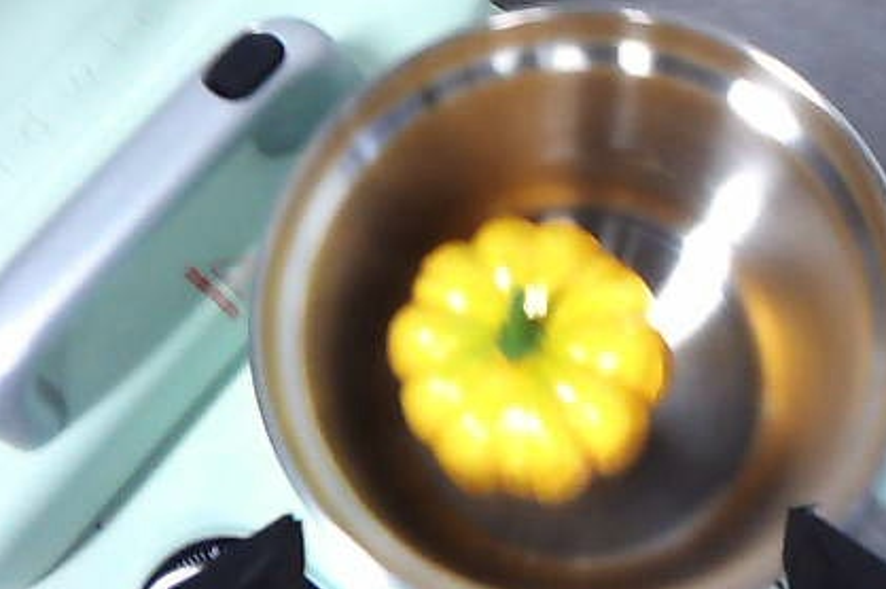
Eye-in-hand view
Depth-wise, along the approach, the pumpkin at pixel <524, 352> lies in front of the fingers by 0.127 m.
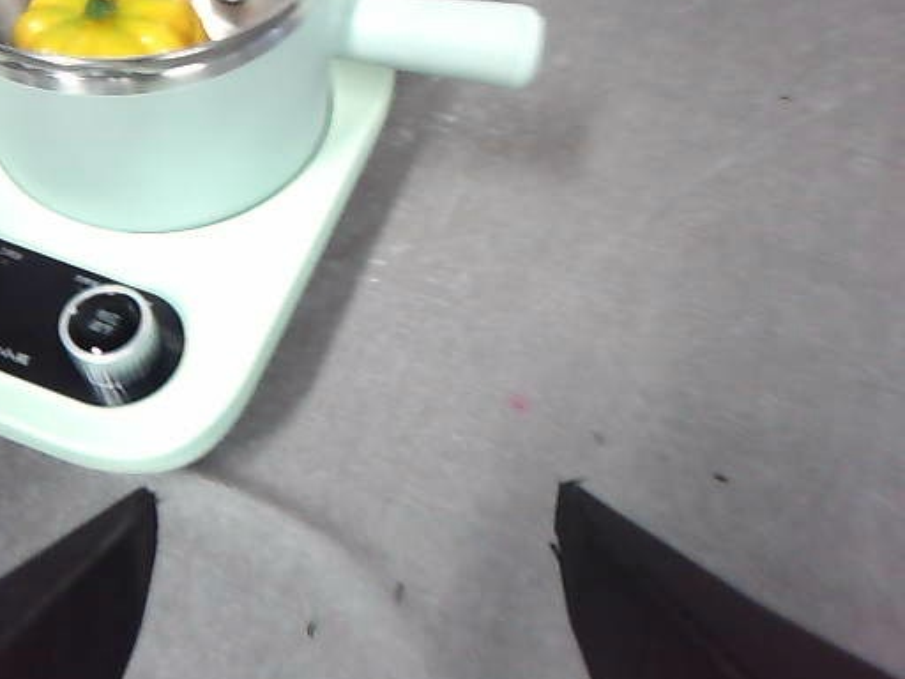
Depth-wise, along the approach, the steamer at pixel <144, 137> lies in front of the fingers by 0.181 m.
